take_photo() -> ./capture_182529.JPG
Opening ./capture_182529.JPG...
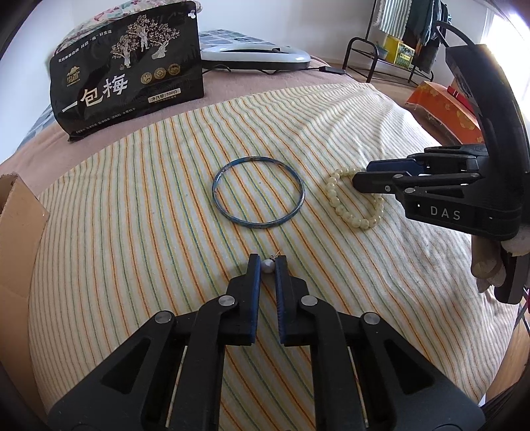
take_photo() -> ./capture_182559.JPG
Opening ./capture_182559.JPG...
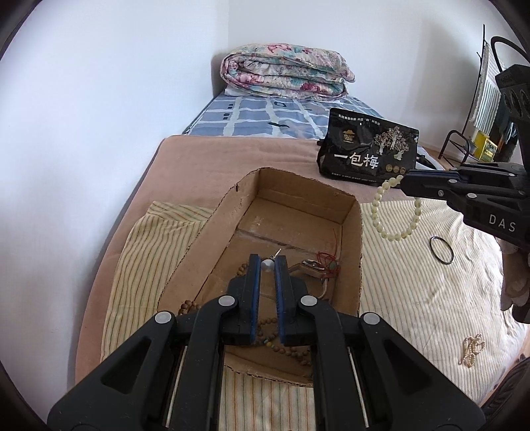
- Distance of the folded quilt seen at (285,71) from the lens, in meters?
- 0.899m
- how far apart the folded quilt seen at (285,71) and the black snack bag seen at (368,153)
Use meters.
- 0.798m
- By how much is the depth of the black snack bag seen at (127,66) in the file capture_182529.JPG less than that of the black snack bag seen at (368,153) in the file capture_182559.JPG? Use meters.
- 0.218m
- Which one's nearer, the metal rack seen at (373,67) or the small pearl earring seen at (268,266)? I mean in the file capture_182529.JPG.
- the small pearl earring
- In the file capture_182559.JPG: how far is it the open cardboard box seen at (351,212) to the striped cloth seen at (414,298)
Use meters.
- 0.170m
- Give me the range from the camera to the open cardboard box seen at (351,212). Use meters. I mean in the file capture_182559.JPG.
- 0.289m
